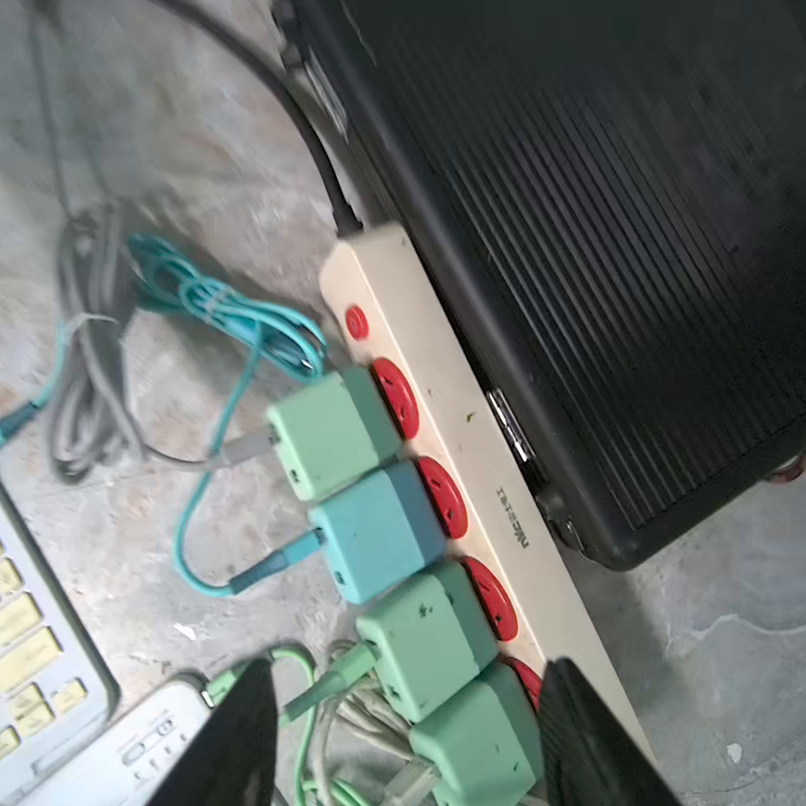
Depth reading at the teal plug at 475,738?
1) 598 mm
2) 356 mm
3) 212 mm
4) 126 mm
3
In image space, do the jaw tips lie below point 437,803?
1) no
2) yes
1
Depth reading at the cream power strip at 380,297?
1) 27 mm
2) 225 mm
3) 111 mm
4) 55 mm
2
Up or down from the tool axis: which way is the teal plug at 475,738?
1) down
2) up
1
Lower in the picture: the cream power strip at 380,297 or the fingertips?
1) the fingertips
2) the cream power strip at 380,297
1
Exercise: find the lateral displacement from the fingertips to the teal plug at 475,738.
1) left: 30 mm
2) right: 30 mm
2
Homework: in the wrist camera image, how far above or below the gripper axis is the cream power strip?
Up: 19 mm.
